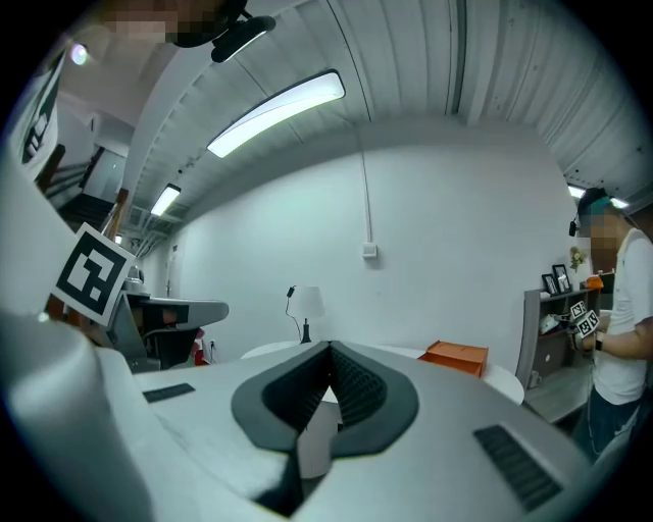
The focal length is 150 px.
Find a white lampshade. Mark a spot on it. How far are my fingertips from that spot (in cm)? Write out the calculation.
Where the fingertips would meet: at (321, 335), depth ≈ 10.7 cm
White lampshade: at (307, 305), depth ≈ 81.4 cm
Forward = object depth − fingertip depth = 81.4 − 10.7 = 70.7 cm
Right of the fingertips ≈ -11.7 cm
Down from the fingertips ≈ 17.5 cm
Straight-line distance = √(forward² + right² + down²) = √(70.7² + (-11.7)² + 17.5²) = 73.8 cm
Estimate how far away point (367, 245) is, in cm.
92.3
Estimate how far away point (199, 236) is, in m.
1.909
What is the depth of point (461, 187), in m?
0.785
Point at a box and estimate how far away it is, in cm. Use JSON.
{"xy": [459, 354], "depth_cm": 45.5}
